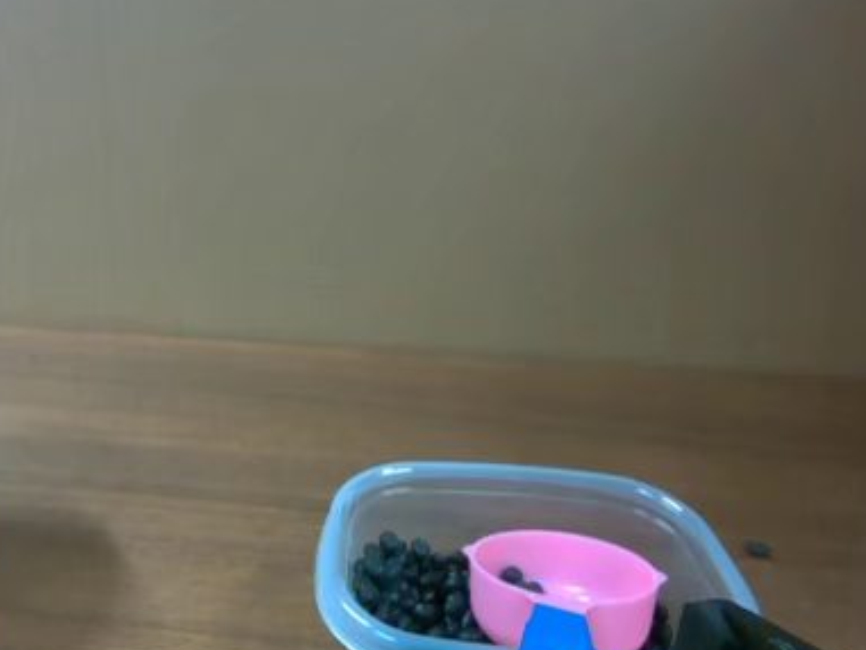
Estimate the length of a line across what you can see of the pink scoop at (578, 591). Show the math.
Physical size ≈ 6.9 cm
Opposite edges: (470, 582), (656, 599)
Size in pixels = sqrt((656 - 470)^2 + (599 - 582)^2) = 187 px
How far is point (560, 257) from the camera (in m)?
0.602
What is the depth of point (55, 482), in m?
0.442
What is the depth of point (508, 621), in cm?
27.9
